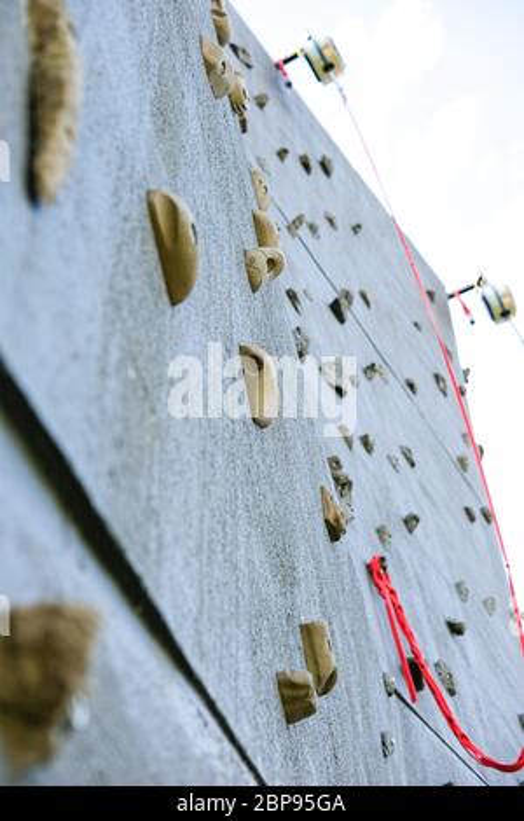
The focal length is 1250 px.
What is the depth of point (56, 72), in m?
1.296
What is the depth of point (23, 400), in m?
1.170
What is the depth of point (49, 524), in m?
1.184
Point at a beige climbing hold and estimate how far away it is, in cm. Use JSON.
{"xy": [175, 243], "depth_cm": 152.1}
